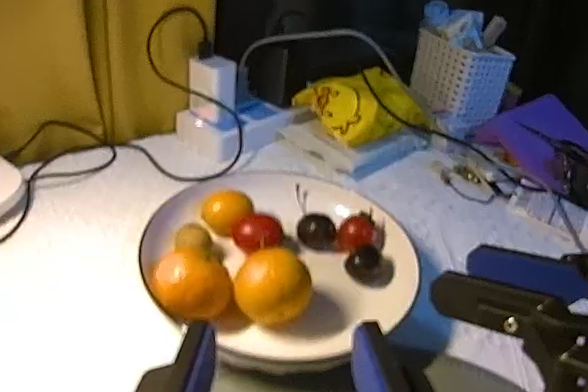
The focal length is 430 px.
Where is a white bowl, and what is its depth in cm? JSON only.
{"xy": [316, 342], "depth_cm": 24.2}
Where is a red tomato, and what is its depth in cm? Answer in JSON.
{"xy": [254, 233], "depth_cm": 28.1}
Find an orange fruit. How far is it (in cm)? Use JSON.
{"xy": [273, 291], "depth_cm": 22.5}
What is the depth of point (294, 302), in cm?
23.0
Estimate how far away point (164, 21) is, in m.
0.35
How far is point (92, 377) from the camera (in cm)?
21.0
